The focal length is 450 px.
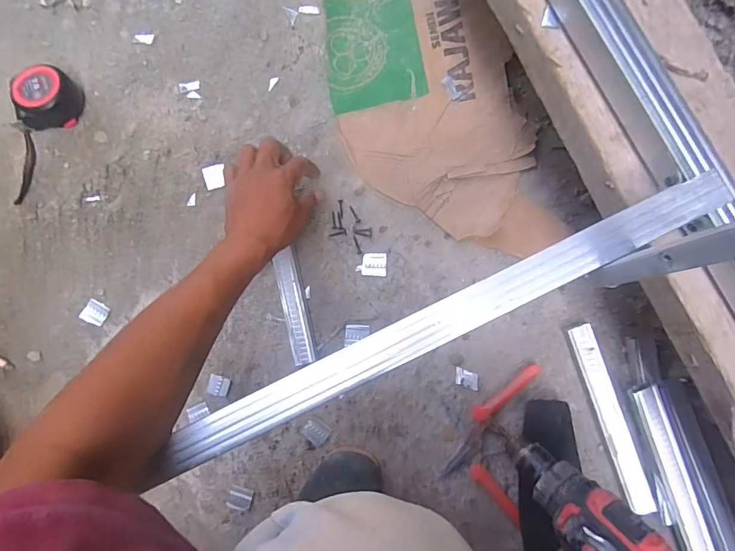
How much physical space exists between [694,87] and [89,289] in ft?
2.198

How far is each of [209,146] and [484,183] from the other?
351 mm

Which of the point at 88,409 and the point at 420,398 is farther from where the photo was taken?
the point at 420,398

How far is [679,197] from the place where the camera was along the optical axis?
32.2 centimetres

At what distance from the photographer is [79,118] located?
58.7 centimetres

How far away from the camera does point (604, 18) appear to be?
13.55 inches

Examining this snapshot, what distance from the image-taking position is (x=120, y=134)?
23.15 inches

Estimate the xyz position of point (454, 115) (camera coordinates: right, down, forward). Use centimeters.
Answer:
(10.6, -19.6, 54.7)

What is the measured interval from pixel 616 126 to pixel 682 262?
0.176m

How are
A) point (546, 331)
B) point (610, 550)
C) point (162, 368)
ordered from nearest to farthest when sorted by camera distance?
1. point (162, 368)
2. point (610, 550)
3. point (546, 331)

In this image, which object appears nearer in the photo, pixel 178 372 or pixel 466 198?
pixel 178 372

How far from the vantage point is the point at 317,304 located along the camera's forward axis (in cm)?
55.5

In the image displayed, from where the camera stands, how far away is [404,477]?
0.541 metres

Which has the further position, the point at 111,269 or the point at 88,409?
the point at 111,269

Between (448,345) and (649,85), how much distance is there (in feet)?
1.062

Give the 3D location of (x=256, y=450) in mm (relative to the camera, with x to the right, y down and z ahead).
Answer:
(-136, 215, 549)

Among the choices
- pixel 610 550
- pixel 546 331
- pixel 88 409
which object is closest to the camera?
pixel 88 409

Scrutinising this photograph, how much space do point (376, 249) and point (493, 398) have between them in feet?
0.742

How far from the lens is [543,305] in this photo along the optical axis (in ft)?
1.737

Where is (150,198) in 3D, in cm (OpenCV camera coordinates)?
(-27.7, -9.9, 57.3)

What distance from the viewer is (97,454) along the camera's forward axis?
25.3cm

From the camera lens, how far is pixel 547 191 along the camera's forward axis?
53.8 centimetres

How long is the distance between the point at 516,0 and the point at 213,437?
0.433 metres
